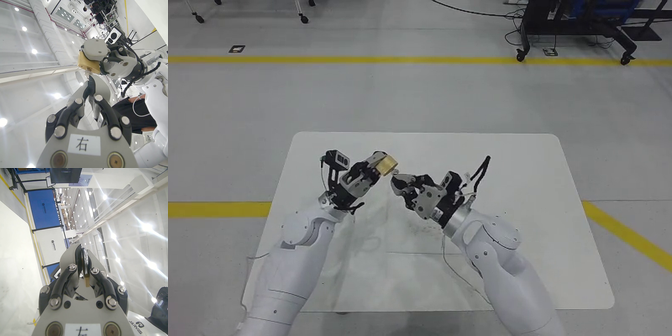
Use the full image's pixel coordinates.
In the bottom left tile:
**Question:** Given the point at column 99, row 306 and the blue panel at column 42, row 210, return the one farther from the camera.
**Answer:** The blue panel at column 42, row 210.

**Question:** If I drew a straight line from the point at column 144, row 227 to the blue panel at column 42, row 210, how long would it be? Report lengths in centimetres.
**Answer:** ~477.6 centimetres.

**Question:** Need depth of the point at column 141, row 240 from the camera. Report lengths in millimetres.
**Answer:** ~3864 millimetres.

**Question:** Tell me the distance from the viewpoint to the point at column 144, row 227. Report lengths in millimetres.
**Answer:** ~3745 millimetres.

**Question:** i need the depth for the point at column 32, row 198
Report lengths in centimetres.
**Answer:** ~266.3 centimetres.

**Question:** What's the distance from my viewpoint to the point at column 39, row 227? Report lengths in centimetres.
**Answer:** ~283.5 centimetres.

